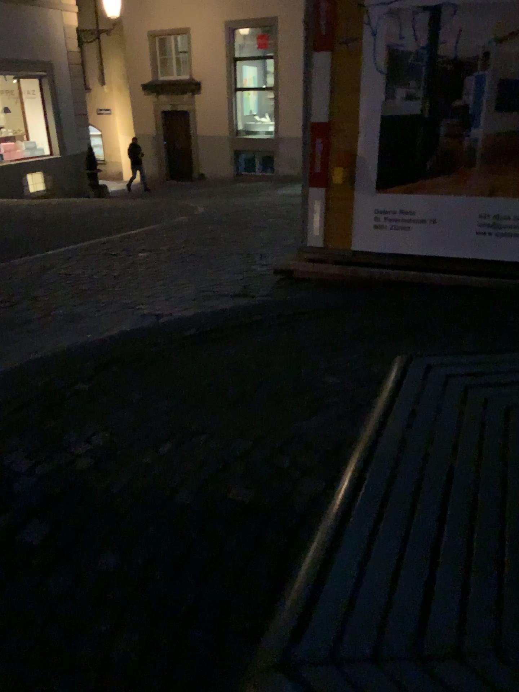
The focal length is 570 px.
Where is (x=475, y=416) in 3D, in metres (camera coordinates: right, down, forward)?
(0.68, 0.25, 1.78)

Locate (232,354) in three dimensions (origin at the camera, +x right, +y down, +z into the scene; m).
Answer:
(-0.15, 0.09, 3.33)

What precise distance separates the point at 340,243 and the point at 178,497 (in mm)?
3326

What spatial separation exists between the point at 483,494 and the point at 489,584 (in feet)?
0.95

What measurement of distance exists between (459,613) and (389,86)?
4049 mm

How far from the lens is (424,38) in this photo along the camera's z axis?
410 centimetres

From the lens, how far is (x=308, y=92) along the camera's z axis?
4516 millimetres

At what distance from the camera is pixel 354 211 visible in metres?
4.68

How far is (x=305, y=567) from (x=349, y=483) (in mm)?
330

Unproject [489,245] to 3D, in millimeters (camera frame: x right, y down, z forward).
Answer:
(1785, -714, 4383)

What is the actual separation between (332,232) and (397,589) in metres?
4.05

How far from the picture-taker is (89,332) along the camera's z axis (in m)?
4.02

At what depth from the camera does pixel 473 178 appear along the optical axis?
4281 millimetres

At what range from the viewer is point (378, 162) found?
14.8 feet

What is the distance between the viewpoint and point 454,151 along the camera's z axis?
14.0 ft

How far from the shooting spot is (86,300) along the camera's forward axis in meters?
4.72

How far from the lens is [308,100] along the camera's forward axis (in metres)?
4.54
